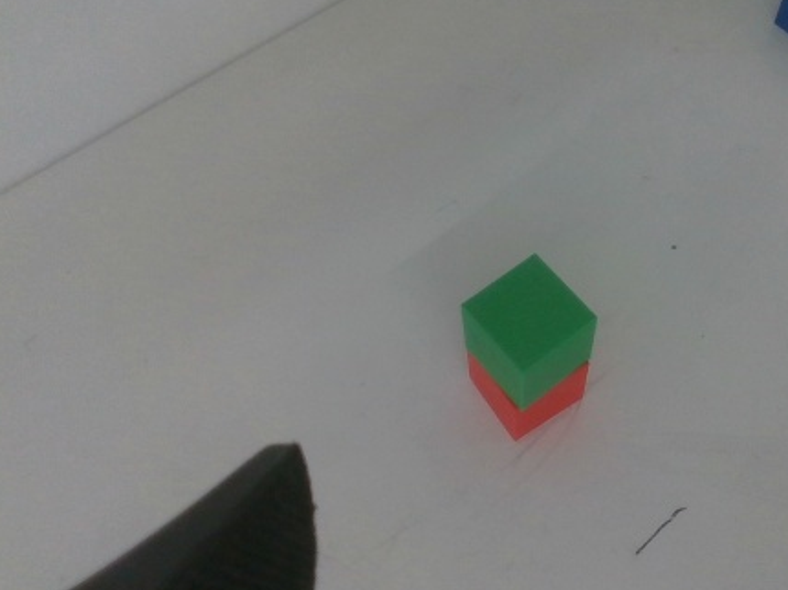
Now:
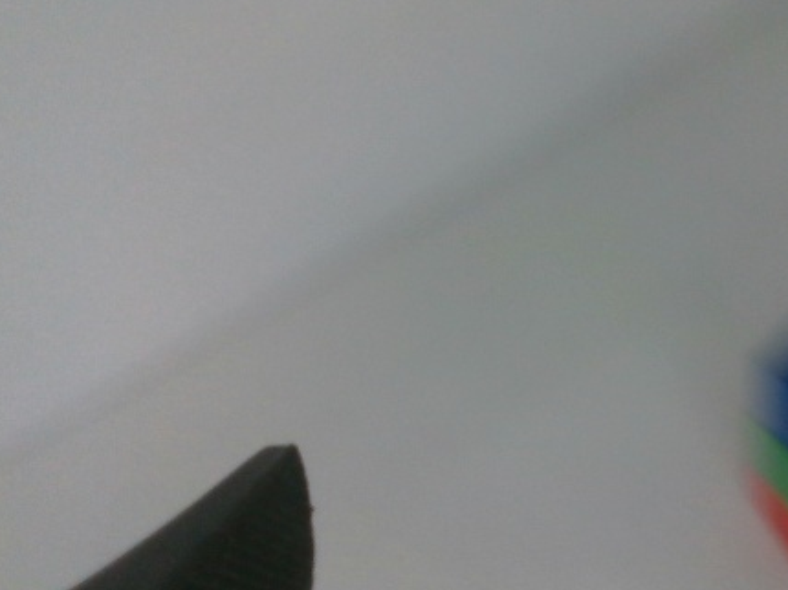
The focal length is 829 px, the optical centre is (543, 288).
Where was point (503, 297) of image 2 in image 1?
[240, 214]
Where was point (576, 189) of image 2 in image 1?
[314, 95]
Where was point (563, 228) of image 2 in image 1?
[302, 136]
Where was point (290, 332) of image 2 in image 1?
out of view
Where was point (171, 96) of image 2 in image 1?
out of view
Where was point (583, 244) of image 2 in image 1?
[325, 153]
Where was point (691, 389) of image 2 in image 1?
[440, 295]
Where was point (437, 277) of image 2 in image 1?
[163, 195]
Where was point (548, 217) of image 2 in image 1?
[286, 125]
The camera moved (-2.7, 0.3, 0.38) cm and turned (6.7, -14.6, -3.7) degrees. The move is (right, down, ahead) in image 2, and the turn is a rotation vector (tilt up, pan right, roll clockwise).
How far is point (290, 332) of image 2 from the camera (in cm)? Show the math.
Same point in image 1: out of view, so can't triangulate
Depth by eye: about 64.1 cm
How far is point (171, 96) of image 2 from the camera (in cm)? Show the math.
Same point in image 1: out of view, so can't triangulate
Depth by eye: about 51.0 cm
